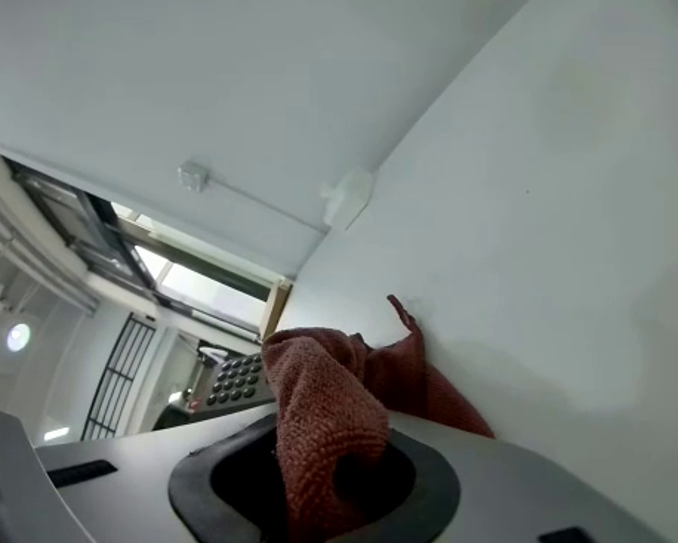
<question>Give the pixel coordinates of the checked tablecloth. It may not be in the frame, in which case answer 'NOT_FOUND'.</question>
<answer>NOT_FOUND</answer>
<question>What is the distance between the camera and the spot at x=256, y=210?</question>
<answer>About 729 millimetres</answer>
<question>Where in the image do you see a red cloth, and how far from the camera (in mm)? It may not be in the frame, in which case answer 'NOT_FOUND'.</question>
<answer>x=324, y=407, 67 millimetres</answer>
